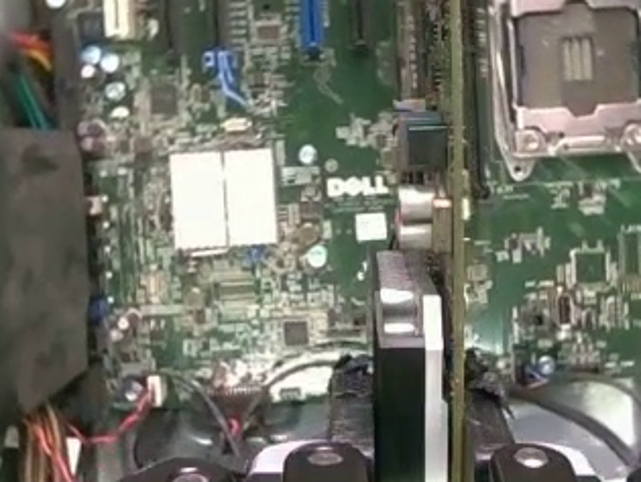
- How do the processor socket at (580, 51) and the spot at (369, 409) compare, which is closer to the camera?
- the spot at (369, 409)
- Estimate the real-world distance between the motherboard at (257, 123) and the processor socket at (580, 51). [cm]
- approx. 14.5cm
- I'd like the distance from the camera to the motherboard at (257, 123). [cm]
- approx. 35.1cm
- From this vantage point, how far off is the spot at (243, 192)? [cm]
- approx. 34.8cm
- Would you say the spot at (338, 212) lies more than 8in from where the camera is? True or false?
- true
